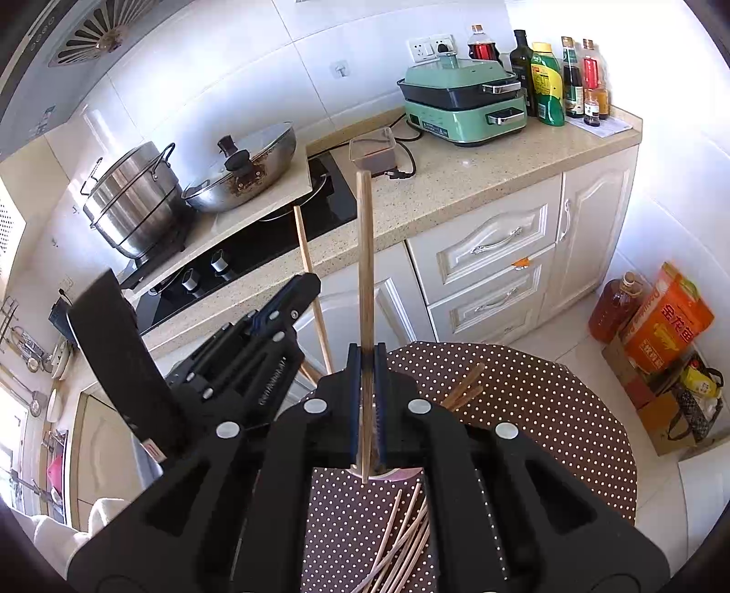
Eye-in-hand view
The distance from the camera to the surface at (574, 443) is 23.4 centimetres.
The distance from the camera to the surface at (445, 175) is 52.9 centimetres.
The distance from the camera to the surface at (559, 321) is 97.5 centimetres.
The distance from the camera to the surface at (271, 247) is 56.3 centimetres.
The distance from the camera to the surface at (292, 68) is 66.9 centimetres.
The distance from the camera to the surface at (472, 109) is 48.9 centimetres.
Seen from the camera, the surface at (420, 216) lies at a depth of 47.0 centimetres.
